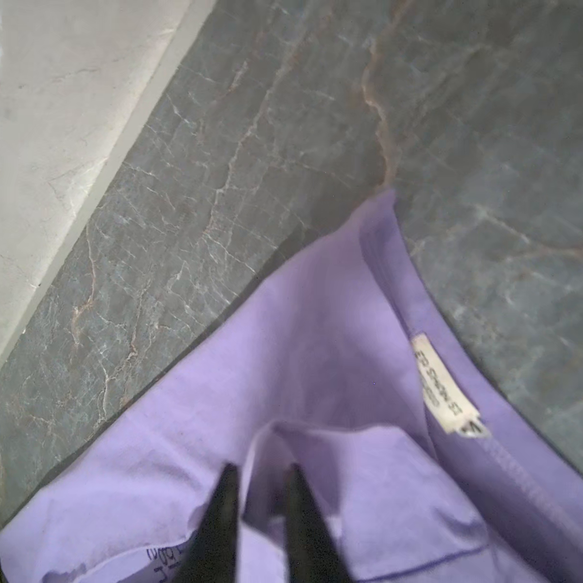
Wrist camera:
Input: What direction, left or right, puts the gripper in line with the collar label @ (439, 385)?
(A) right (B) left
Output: (A) right
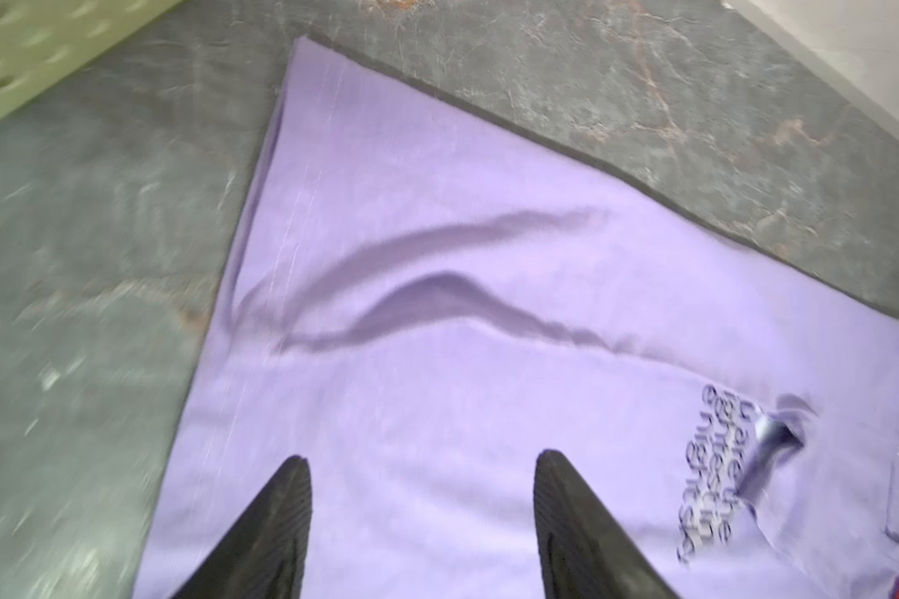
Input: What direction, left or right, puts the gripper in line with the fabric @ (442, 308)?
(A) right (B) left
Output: (A) right
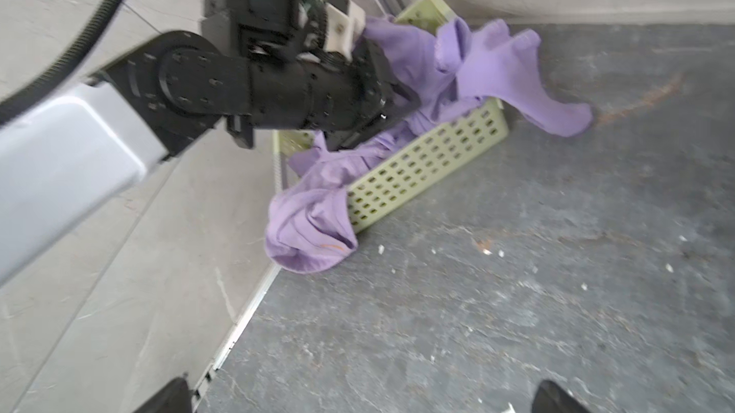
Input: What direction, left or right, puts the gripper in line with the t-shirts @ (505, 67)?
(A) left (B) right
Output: (B) right
